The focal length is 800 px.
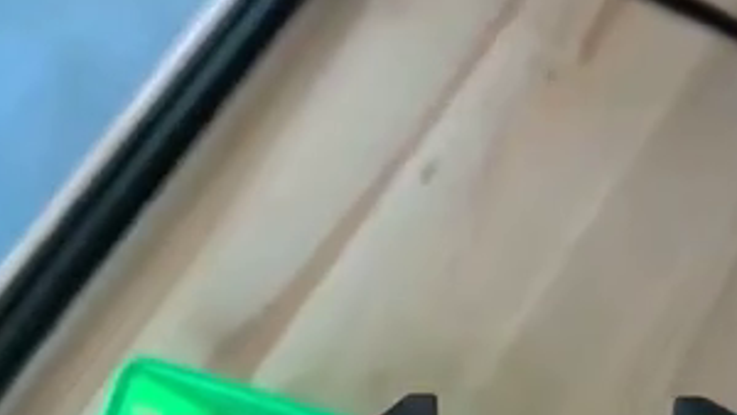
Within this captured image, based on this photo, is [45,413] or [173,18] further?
[173,18]

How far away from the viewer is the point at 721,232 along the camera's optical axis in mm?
321

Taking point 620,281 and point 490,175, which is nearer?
point 620,281

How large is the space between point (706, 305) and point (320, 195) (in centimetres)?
17.9

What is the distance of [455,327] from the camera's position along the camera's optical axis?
0.338m

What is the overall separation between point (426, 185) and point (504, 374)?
9.5cm

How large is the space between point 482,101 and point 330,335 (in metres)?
0.128

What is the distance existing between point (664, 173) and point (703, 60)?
5.9 centimetres

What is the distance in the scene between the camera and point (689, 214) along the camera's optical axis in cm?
32.8

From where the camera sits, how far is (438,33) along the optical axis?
0.395 meters

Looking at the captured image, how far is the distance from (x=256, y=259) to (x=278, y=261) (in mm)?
11

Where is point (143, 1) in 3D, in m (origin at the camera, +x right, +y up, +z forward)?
(-0.408, 0.379, 1.619)

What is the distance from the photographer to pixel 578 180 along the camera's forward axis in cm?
34.7

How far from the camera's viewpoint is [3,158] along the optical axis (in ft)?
5.181

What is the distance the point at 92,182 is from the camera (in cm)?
39.9

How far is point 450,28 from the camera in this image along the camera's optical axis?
394 millimetres

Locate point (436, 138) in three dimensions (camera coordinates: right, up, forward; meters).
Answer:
(0.032, 0.031, 0.374)

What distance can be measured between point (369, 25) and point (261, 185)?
3.75 inches

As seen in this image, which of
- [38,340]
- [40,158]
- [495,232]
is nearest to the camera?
[495,232]

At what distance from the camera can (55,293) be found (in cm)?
38.6

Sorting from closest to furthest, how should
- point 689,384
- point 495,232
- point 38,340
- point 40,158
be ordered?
point 689,384, point 495,232, point 38,340, point 40,158

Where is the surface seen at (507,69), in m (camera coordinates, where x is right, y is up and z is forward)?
(0.066, 0.064, 0.378)

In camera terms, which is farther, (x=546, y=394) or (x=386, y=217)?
(x=386, y=217)
